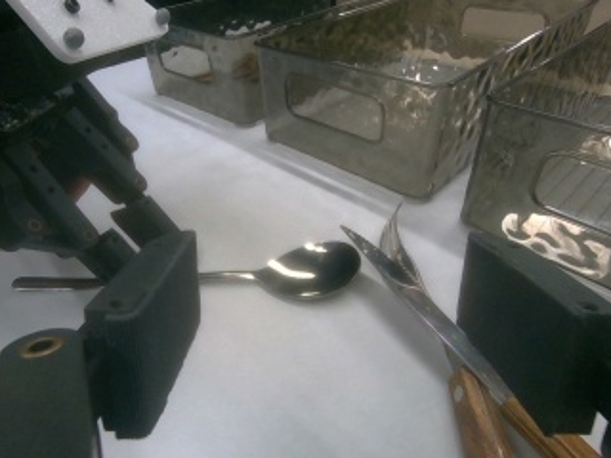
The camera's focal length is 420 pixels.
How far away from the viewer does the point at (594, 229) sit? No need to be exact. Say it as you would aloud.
eight inches
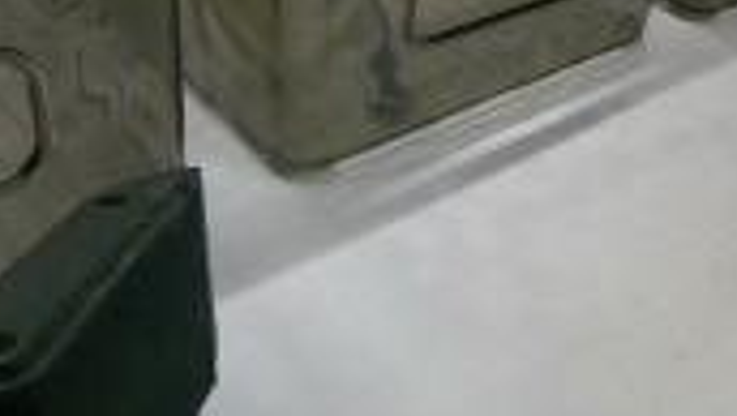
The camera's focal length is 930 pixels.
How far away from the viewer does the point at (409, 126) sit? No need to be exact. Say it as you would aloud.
ten inches
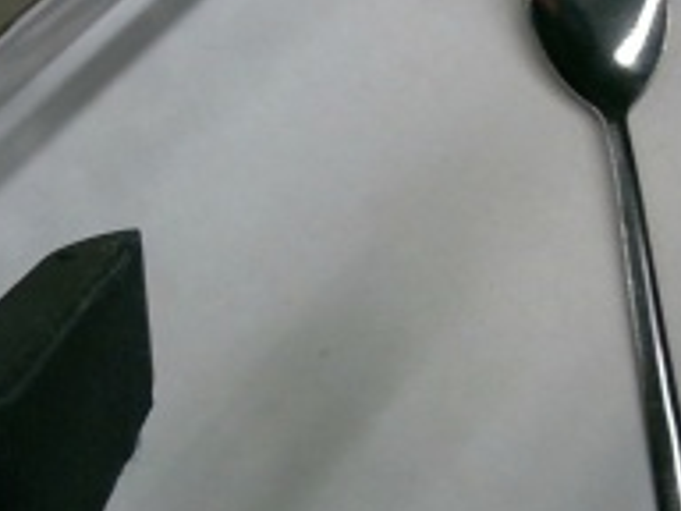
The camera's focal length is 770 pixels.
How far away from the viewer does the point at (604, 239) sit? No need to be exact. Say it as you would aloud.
six inches
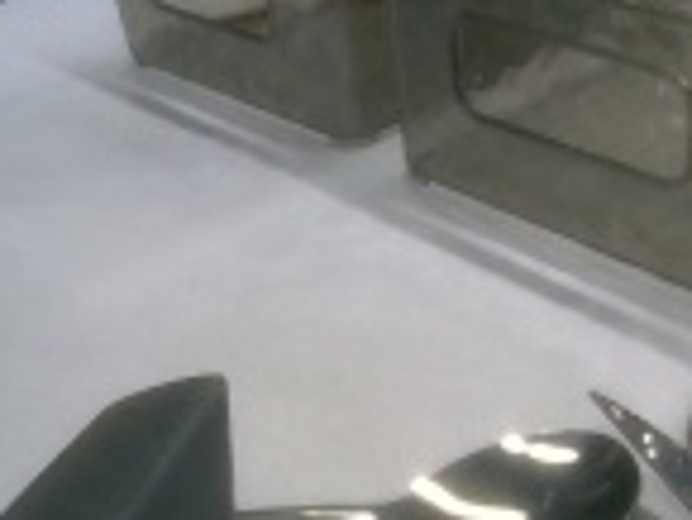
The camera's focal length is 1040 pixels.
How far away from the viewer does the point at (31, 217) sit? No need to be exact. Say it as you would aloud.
fourteen inches
